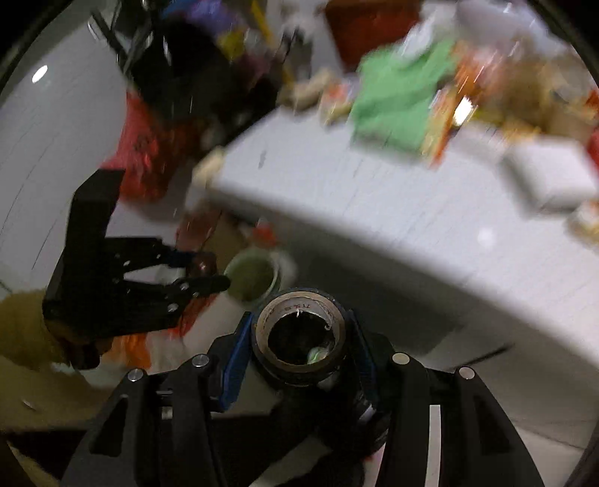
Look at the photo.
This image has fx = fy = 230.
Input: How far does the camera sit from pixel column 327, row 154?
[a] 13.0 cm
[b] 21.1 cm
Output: b
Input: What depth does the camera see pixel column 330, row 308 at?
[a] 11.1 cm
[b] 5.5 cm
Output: a
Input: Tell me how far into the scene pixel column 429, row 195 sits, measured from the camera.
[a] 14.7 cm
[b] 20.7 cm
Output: a
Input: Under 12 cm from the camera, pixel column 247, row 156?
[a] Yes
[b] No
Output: b
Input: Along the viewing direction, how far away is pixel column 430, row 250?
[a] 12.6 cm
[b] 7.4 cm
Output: a
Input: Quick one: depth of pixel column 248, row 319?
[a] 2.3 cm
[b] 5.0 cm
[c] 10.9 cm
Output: c
